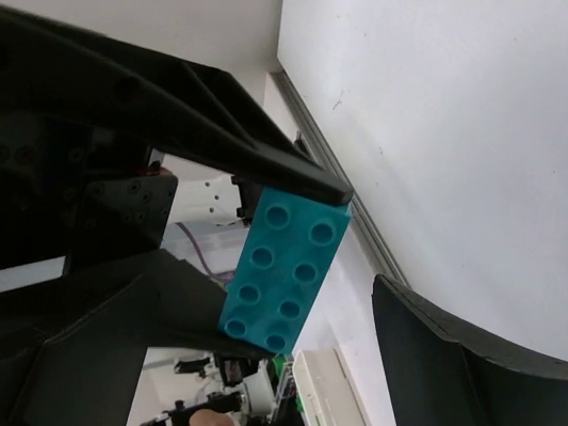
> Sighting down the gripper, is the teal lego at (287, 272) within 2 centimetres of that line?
yes
